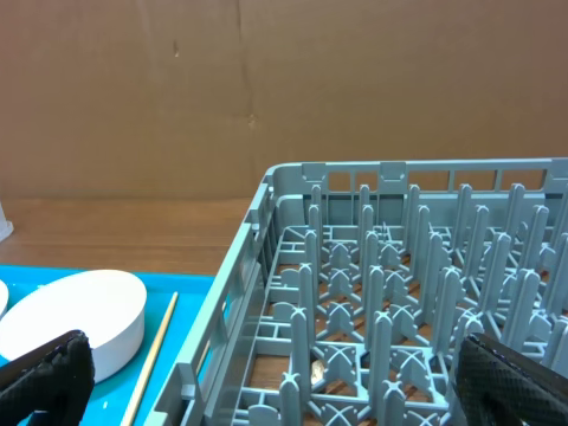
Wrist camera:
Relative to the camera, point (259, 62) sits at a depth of 550 mm.
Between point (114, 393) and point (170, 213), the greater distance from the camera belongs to point (170, 213).
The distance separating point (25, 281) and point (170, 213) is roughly 227 mm.
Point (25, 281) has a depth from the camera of 455 mm.
